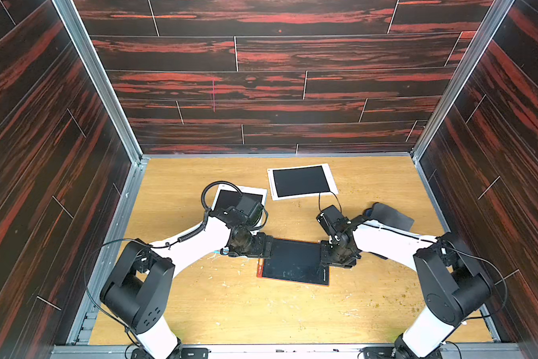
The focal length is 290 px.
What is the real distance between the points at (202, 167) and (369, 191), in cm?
66.2
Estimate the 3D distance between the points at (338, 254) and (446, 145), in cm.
63.4
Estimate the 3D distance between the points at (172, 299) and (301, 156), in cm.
73.0
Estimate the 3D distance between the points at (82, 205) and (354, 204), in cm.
91.2
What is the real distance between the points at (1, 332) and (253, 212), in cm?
59.4
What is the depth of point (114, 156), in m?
1.09
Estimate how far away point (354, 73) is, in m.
0.96
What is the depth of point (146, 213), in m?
1.04
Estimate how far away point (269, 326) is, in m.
0.82
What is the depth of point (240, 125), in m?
1.12
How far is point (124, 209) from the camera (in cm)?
110.2
